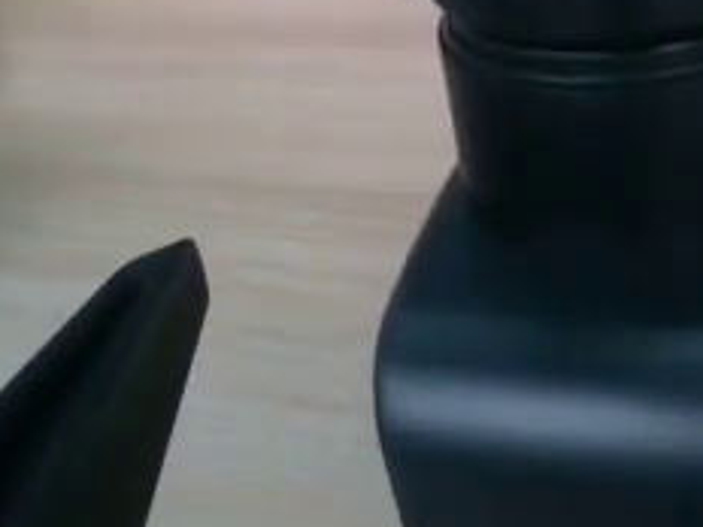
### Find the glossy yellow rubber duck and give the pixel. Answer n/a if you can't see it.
n/a

